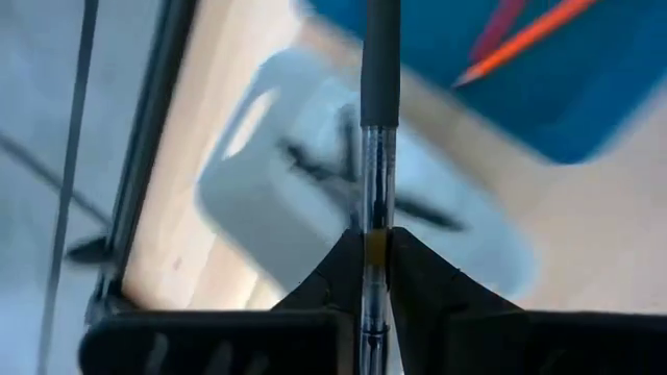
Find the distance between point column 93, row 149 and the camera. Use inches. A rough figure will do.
It's about 64 in away.
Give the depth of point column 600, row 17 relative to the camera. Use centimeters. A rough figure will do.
20 cm.
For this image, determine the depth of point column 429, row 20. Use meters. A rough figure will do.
The depth is 0.23 m.
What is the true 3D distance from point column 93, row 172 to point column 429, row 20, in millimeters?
Roughly 1932 mm in a straight line.
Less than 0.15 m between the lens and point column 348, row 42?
No.
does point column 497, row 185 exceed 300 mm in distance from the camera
No.
